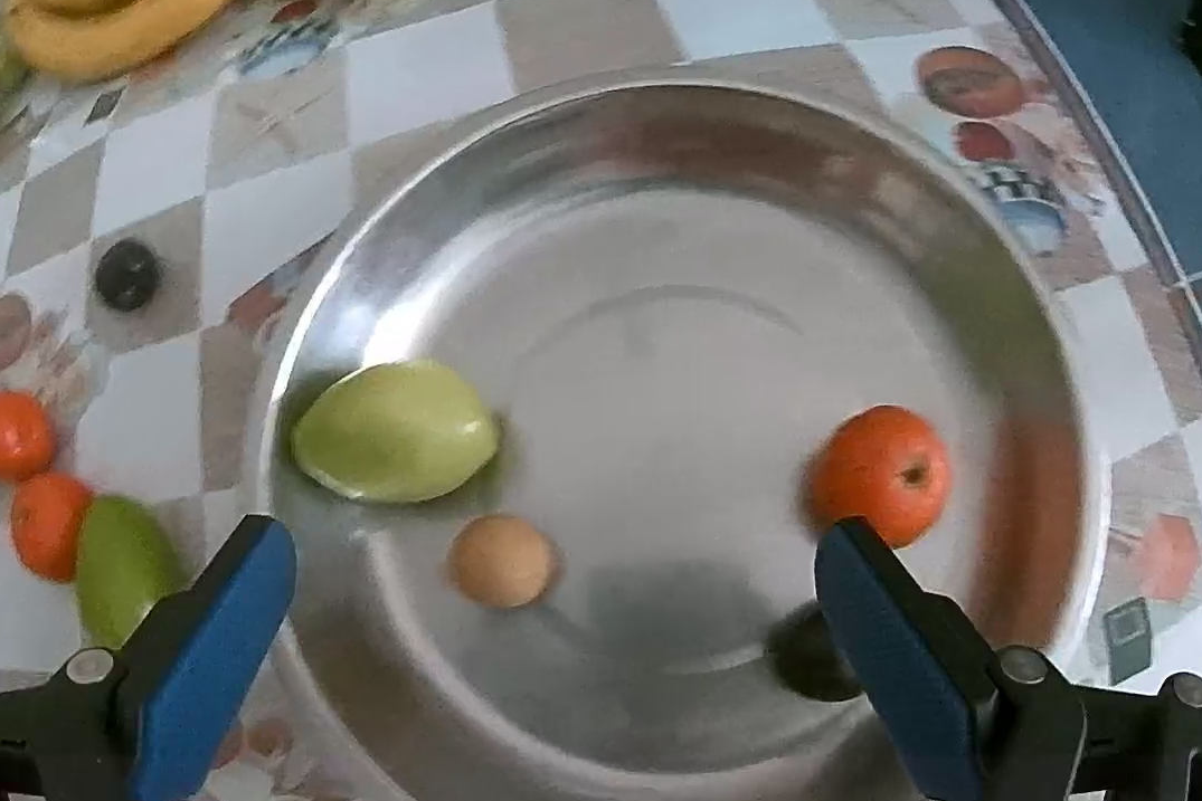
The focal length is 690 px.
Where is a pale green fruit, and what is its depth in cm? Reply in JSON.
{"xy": [395, 430], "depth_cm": 17.0}
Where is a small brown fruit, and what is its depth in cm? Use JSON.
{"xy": [504, 562], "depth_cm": 16.7}
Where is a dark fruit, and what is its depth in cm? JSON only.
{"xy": [812, 657], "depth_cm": 14.9}
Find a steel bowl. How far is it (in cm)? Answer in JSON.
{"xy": [980, 227], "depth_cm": 17.1}
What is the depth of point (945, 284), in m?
0.185
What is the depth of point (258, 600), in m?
0.094
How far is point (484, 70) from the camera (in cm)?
25.5
